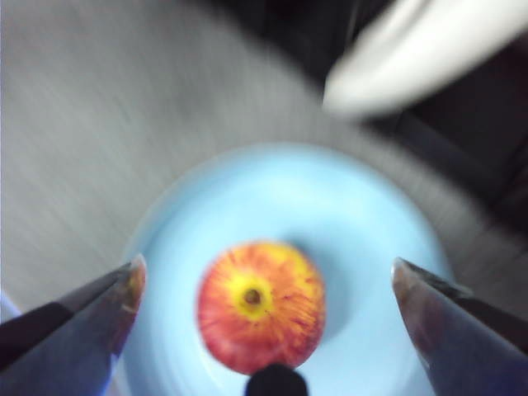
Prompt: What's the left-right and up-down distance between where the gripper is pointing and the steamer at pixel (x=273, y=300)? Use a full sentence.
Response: I can't spot any steamer.

Prompt: If I want the jaws centered on the apple at pixel (x=260, y=306) vertically in the wrist view, how far up or down do I go? Use a full sentence.
Response: The up/down move of the end effector in its own frame that lines it up with the apple at pixel (x=260, y=306) is 3.9 cm down.

Prompt: How much reach is still needed along the approach axis to get level with the blue plate at pixel (x=346, y=232)? Use a full sentence.
Response: Looking down the gripper's axis, the fingertips are behind the blue plate at pixel (x=346, y=232) by 10.8 cm.

